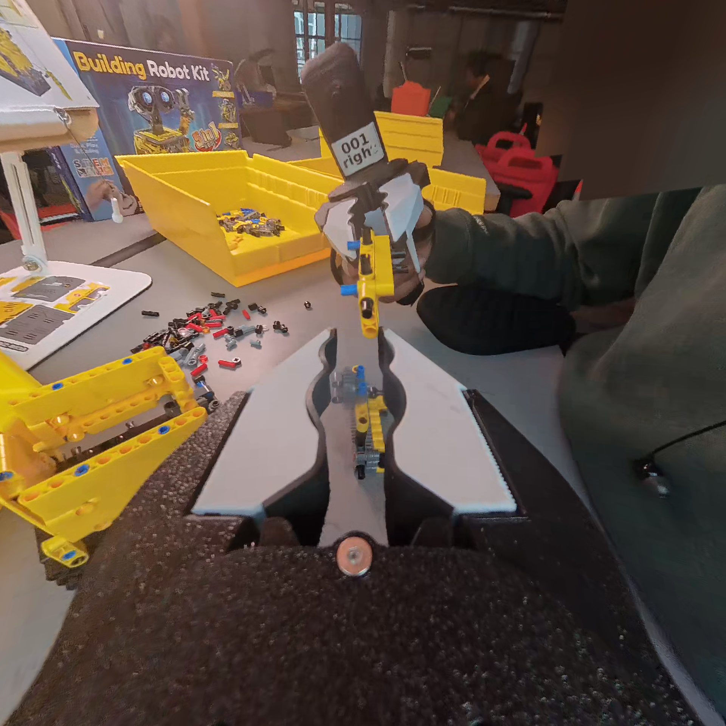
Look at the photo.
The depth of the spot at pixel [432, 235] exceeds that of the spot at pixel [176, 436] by 172mm.
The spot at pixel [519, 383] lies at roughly 301mm from the camera.
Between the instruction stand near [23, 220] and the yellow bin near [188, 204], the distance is 164mm.
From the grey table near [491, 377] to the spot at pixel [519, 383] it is 27mm.
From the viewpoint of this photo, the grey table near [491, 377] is 306mm away.
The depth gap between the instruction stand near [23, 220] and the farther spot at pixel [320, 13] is 3509mm.
